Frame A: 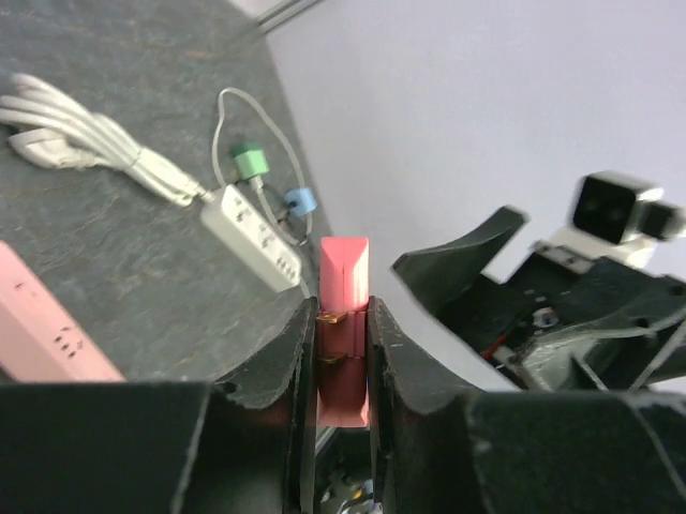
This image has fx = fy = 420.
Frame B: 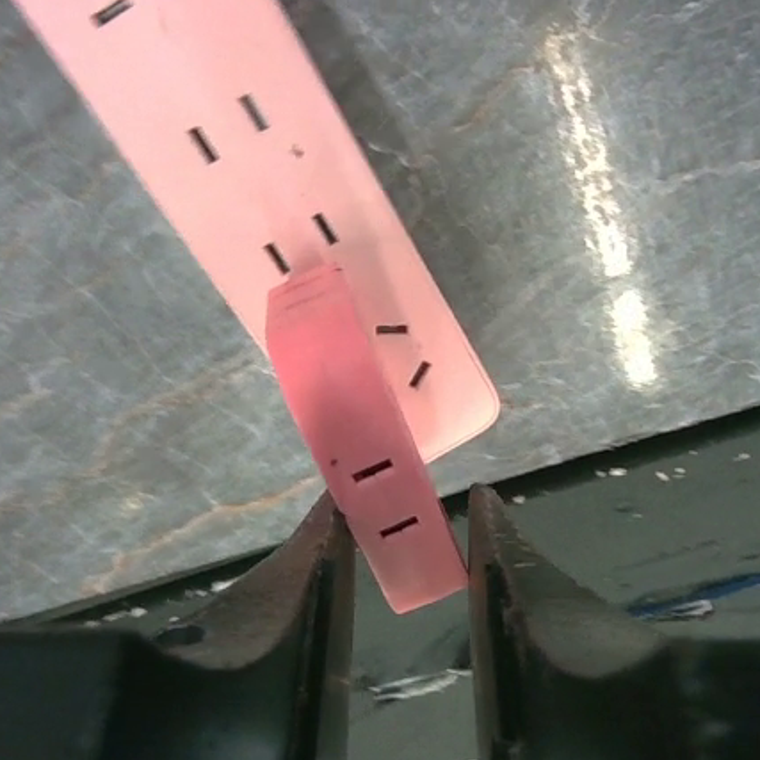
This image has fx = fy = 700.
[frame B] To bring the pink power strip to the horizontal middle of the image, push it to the right.
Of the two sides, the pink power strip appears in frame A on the left.
